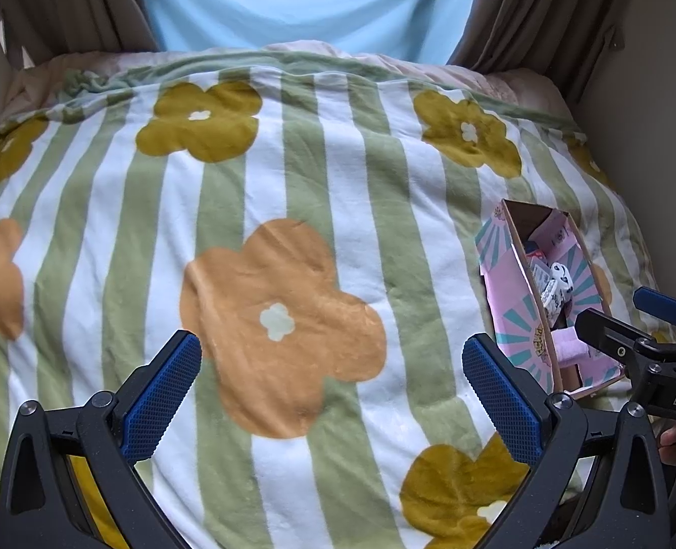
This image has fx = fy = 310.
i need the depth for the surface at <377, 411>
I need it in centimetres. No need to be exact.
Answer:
36 centimeters.
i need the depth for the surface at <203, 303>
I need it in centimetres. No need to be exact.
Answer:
38 centimeters.
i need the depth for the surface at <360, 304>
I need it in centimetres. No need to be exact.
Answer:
43 centimeters.
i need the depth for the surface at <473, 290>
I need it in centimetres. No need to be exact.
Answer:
46 centimeters.
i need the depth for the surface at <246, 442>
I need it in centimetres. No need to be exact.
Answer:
31 centimeters.
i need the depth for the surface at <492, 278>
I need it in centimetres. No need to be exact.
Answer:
45 centimeters.
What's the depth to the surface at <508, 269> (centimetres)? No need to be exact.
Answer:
41 centimeters.
